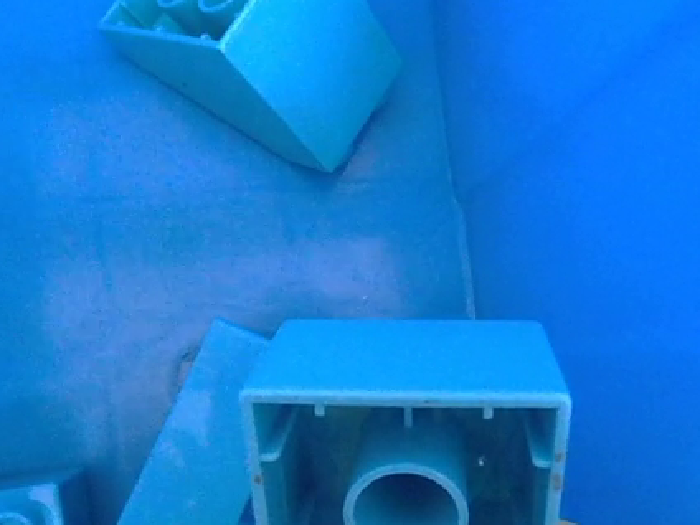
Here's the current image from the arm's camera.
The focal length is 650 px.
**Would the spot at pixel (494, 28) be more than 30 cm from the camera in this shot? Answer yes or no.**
No.

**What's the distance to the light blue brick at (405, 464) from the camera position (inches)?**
Approx. 2.6 in.

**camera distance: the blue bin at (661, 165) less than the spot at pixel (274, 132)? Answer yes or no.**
Yes.

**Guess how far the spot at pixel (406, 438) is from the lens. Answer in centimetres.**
Approx. 6.9 cm.

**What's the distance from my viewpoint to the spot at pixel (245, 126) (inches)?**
Approx. 5.9 in.

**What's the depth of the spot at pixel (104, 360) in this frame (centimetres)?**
Approx. 14.5 cm.

